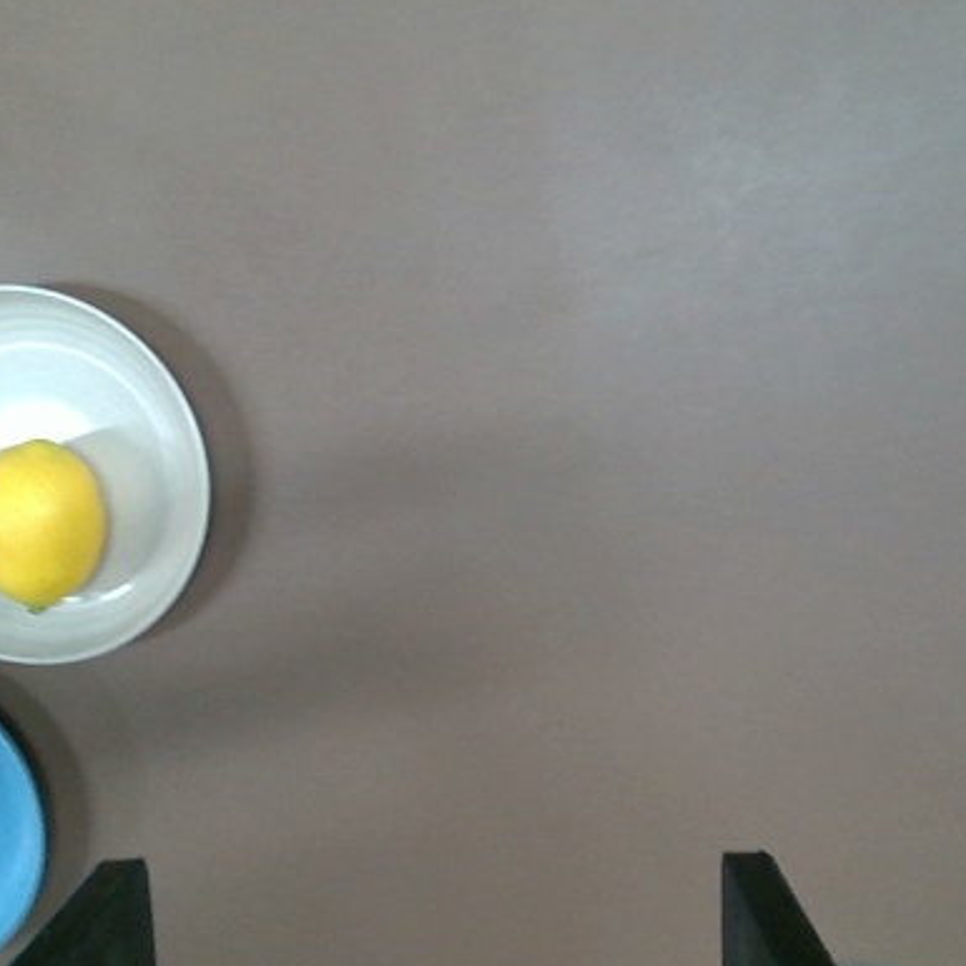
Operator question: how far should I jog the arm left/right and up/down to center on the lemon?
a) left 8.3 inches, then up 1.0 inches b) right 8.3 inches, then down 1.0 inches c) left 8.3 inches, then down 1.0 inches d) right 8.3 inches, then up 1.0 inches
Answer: a
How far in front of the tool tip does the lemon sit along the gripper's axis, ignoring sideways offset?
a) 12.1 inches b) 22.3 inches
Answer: a
